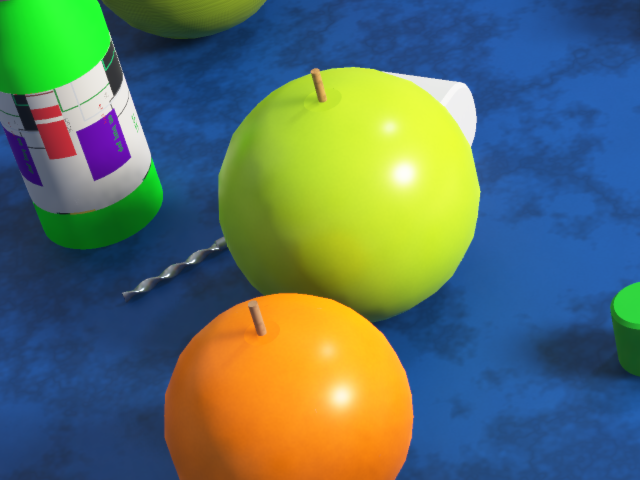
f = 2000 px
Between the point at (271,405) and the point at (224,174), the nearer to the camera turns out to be the point at (271,405).
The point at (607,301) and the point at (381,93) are 0.090 m apart.
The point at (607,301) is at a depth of 0.583 m.
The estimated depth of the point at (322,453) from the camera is 0.499 m.
